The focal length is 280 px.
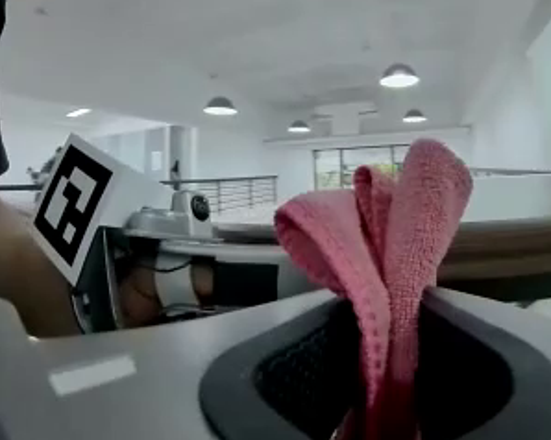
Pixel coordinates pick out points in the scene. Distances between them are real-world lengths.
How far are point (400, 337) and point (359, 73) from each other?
537.2 cm

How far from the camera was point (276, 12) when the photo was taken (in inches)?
124.94

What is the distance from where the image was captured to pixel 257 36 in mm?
3769

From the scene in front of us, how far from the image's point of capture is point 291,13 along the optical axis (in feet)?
10.423

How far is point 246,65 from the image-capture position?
471.1 centimetres

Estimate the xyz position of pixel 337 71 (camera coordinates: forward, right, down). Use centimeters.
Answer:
(455.9, 97.6, -270.0)

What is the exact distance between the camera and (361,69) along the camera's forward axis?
4.367 m

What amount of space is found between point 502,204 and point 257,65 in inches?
186.09

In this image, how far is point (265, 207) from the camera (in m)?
7.488

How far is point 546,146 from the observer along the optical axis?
1441 mm

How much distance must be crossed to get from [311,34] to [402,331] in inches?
174.54

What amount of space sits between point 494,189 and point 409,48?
11.693 feet

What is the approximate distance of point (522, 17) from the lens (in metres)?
0.974

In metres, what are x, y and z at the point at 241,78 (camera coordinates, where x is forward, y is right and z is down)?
(5.220, -0.814, -2.664)
